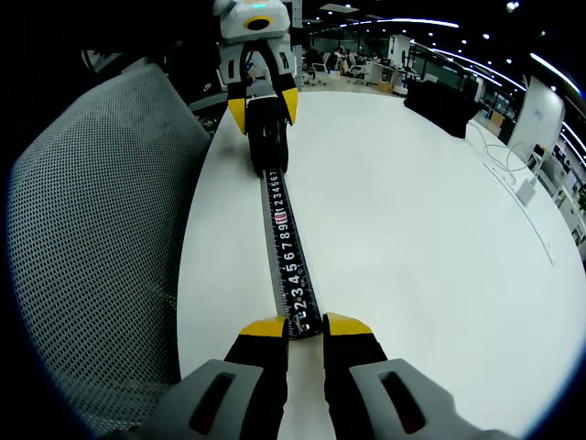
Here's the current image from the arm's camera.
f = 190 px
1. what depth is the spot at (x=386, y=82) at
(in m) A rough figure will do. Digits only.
3.34
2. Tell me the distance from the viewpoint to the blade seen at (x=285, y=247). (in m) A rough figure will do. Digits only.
0.16
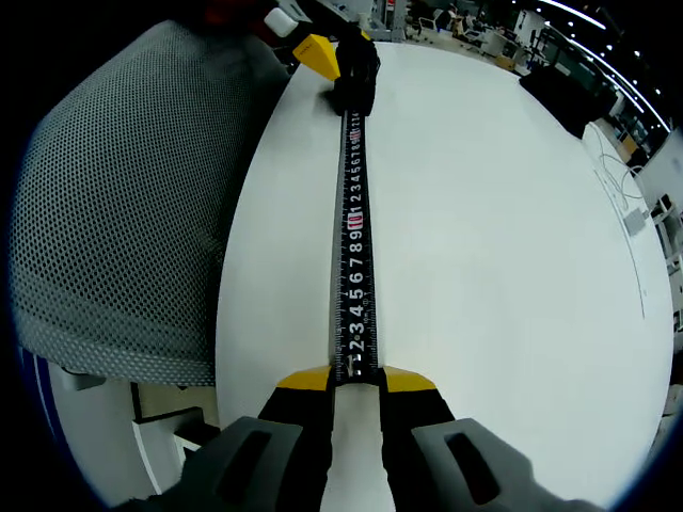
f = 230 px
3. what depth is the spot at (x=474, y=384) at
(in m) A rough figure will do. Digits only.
0.12
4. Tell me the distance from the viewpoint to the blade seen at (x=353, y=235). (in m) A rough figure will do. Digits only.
0.15
